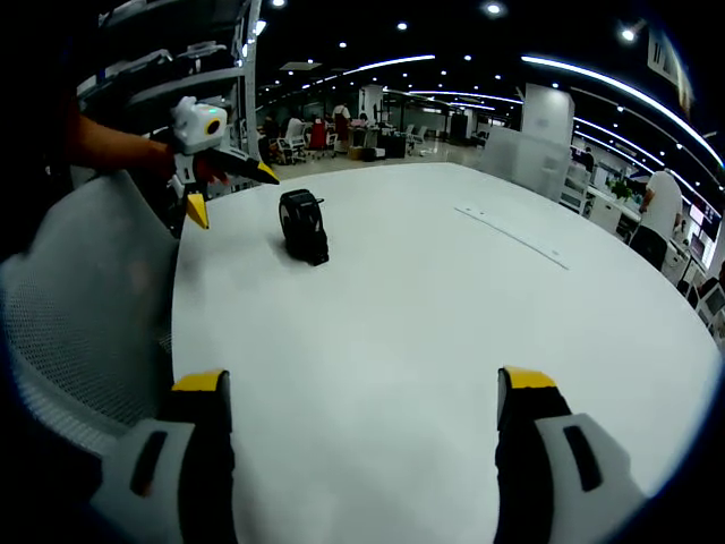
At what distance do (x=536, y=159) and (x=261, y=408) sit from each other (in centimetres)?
125.6

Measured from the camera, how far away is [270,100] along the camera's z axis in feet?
15.092

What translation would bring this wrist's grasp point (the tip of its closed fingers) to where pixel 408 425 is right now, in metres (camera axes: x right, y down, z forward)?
(0.028, 0.054, 0.028)

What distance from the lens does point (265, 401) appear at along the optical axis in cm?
16.2

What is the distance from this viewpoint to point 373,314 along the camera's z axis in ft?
0.823

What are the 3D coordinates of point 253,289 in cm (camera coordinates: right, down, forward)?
(-14.0, 2.1, 27.5)

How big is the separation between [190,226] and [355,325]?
0.469 meters

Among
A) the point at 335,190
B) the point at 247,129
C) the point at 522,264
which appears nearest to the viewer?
the point at 522,264

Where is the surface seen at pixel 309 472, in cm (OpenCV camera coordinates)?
(-3.9, 13.8, 12.0)

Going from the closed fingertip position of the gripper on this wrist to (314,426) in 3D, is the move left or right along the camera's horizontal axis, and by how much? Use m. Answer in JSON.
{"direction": "left", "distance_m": 0.042}

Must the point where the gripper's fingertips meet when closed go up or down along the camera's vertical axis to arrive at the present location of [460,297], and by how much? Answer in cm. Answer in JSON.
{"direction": "up", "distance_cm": 3.1}

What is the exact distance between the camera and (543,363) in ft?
0.620

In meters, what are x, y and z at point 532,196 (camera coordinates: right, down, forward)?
(0.687, -0.311, 0.772)

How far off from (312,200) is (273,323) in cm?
17.4

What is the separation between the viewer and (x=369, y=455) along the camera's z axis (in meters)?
0.134

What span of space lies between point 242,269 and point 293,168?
3889 mm

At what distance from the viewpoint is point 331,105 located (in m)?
4.844

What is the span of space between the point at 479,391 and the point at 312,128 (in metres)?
4.988

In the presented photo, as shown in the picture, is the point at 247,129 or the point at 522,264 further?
the point at 247,129

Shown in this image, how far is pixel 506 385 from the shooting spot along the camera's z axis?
0.087m

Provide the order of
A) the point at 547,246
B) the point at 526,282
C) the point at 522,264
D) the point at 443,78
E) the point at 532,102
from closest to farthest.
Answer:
the point at 526,282, the point at 522,264, the point at 547,246, the point at 532,102, the point at 443,78

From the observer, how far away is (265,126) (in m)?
3.893

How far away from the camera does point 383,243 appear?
37.8 centimetres

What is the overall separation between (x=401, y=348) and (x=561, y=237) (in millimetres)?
556

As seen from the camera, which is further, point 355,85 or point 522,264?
point 355,85

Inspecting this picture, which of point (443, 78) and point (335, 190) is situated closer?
point (335, 190)

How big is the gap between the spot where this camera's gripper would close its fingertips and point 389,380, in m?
0.070
